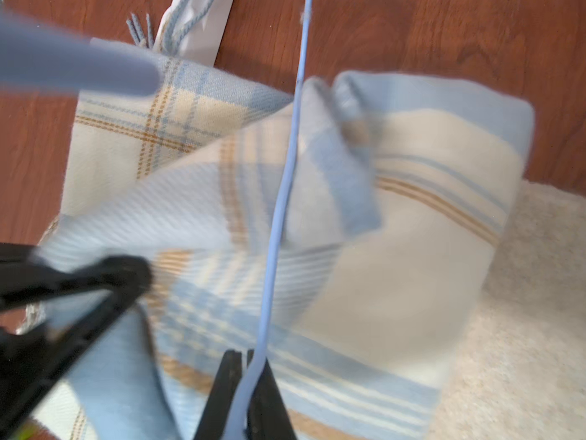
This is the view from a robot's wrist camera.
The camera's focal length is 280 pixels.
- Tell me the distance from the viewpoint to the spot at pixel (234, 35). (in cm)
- 24.1cm.
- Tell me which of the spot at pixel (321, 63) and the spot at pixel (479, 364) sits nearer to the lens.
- The spot at pixel (479, 364).
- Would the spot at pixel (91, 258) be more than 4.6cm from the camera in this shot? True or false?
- True.
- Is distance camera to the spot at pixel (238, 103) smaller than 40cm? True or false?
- True.
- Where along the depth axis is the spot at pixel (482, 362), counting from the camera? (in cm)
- 18.1cm.
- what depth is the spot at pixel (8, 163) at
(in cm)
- 30.3cm.
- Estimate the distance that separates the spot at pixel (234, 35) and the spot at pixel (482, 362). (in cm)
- 28.3cm.
